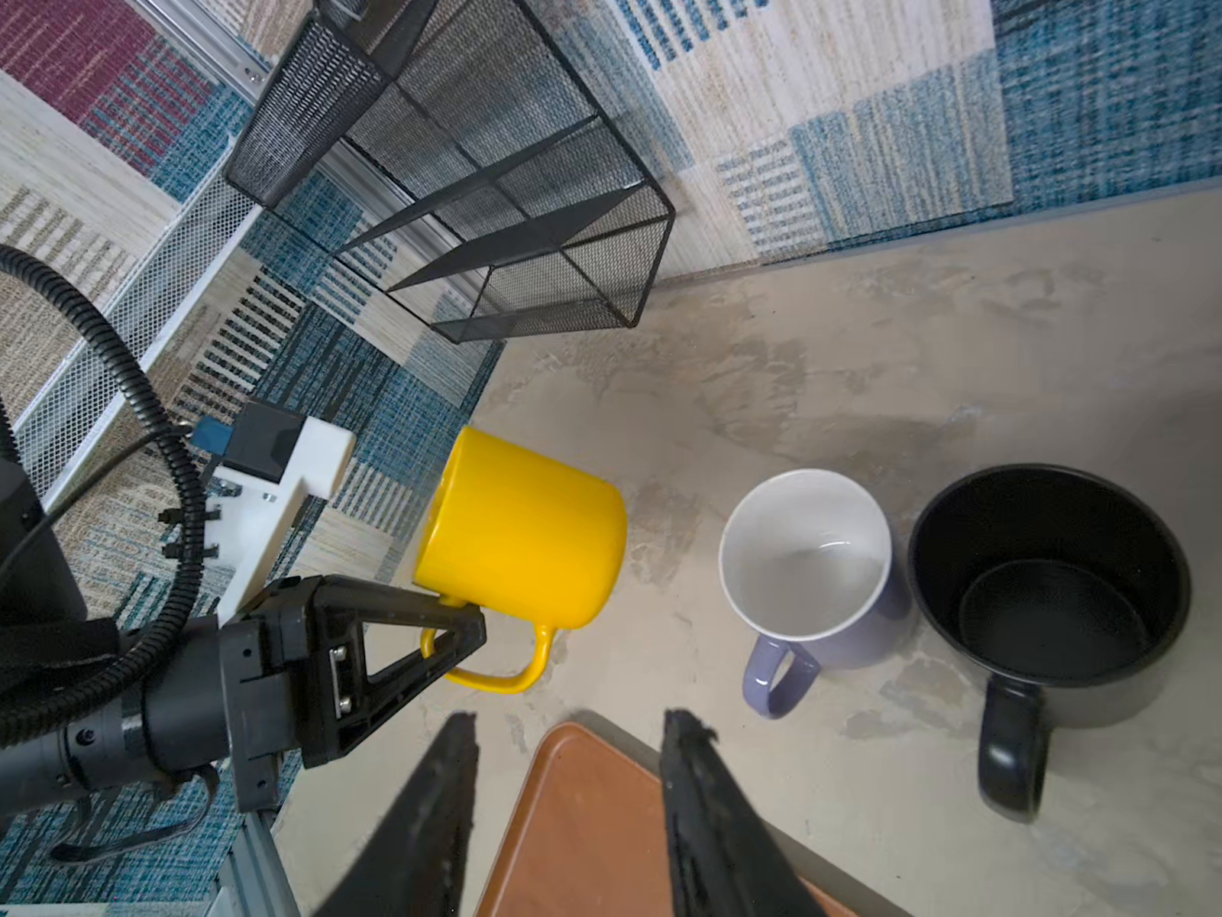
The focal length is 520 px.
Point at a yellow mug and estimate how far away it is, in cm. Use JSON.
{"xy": [518, 539], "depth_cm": 23.7}
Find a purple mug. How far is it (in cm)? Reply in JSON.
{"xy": [813, 556], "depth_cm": 34.5}
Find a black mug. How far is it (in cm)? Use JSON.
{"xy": [1049, 571], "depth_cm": 26.1}
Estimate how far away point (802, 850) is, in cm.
28.0
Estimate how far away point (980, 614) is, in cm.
27.1
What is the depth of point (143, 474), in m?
0.575
